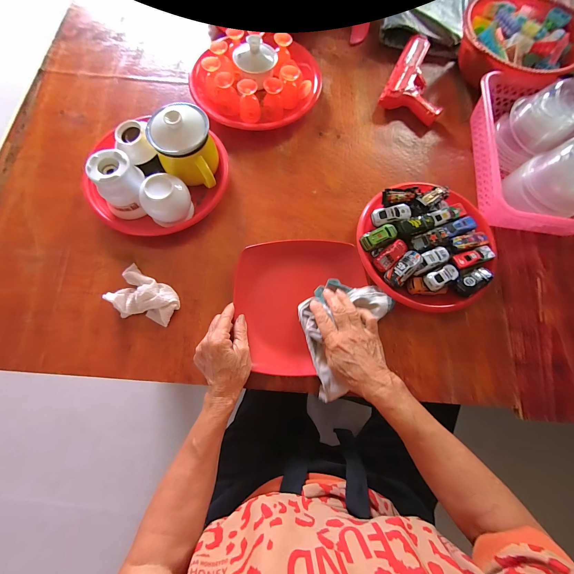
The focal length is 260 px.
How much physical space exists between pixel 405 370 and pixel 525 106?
1.656 ft

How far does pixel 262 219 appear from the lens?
453mm

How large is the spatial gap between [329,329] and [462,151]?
0.476 meters

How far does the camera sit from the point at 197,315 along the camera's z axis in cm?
40.8

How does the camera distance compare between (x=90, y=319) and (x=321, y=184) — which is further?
(x=321, y=184)

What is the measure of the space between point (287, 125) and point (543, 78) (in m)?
0.487

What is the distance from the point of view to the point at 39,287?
16.26 inches

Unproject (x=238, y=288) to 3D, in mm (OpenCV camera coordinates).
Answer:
(-75, 3, 400)

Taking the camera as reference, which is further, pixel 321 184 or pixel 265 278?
pixel 321 184

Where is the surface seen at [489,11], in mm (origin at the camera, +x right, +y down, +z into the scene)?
(417, -569, 534)

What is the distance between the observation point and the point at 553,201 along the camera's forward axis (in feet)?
1.387

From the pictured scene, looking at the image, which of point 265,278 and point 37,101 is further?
point 37,101

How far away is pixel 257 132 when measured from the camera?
19.79 inches

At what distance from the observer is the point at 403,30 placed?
577 millimetres

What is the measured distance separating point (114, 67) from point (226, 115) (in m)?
0.278

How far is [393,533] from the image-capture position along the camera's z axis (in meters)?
0.237

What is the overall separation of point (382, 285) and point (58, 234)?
0.543 meters

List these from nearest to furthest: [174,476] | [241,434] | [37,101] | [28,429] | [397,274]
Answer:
[174,476], [397,274], [241,434], [37,101], [28,429]

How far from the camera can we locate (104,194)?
0.406 m

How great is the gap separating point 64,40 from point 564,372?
1144 millimetres

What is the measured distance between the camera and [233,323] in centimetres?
38.3

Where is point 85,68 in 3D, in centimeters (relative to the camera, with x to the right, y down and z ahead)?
(-42.7, -46.3, 54.8)

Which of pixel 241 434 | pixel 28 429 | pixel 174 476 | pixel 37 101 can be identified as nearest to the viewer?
pixel 174 476
